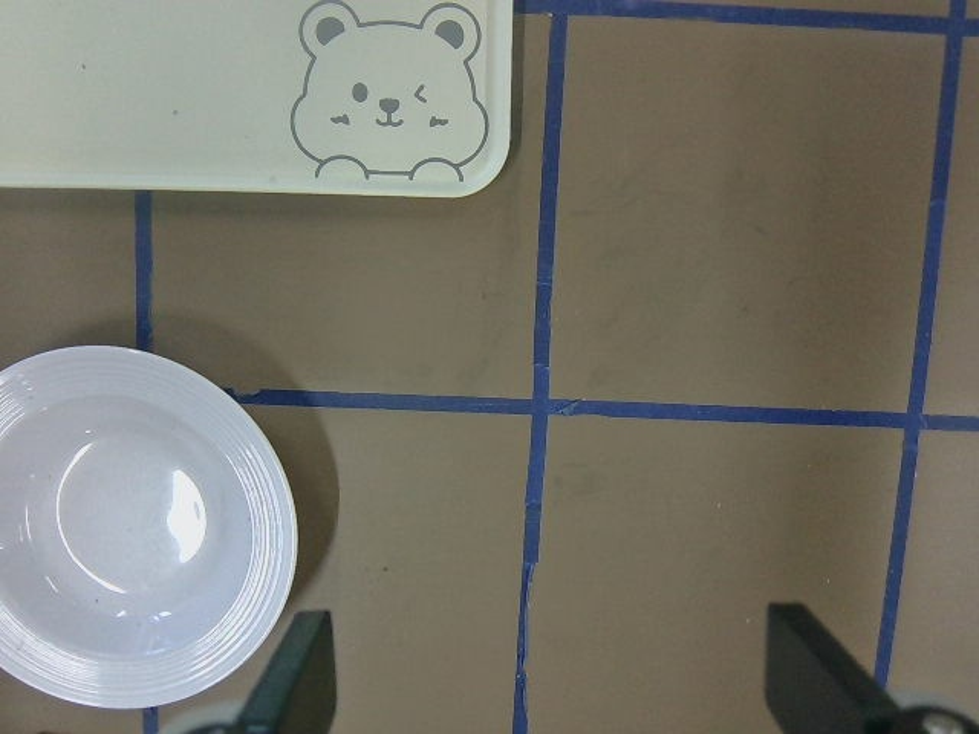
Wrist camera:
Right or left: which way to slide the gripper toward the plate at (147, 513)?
Hmm, left.
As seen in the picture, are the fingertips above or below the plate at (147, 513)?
In the picture, the fingertips are below the plate at (147, 513).
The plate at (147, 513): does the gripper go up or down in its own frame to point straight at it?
You'd move down.
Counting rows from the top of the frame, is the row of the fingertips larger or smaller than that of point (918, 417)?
The row number is larger for the fingertips.
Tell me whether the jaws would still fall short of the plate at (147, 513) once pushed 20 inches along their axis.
No
